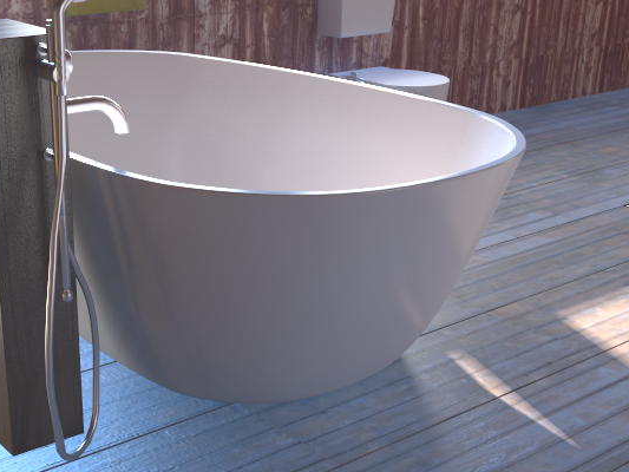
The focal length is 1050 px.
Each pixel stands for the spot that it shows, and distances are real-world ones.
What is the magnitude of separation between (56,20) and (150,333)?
31.7 inches

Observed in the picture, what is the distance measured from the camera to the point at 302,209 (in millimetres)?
2183

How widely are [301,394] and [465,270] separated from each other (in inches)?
47.3

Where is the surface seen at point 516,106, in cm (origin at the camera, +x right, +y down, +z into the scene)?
(114, -73, 615)

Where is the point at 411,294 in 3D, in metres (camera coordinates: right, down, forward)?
(0.23, 0.14, 2.52)

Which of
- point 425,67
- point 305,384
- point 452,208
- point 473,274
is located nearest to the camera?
point 452,208

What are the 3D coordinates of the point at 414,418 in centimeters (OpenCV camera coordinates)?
(25, 46, 263)

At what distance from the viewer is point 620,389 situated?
284 cm

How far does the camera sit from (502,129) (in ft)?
9.19

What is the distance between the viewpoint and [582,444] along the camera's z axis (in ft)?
8.38

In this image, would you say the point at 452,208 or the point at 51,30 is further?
the point at 452,208

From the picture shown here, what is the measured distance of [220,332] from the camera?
240cm

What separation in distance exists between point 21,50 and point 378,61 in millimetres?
3361

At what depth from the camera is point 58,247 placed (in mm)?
2301

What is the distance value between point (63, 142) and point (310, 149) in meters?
1.38

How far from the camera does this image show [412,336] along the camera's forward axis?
8.93ft

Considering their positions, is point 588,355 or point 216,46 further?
point 216,46

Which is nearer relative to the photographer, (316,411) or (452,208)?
(452,208)

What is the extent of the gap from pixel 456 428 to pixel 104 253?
0.96 m

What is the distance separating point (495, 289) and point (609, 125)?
2.64 meters

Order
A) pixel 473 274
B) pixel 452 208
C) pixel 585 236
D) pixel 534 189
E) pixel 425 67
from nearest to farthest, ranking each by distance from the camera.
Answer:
1. pixel 452 208
2. pixel 473 274
3. pixel 585 236
4. pixel 534 189
5. pixel 425 67

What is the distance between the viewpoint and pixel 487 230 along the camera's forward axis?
13.3 ft

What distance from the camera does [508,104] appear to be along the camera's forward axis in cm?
610
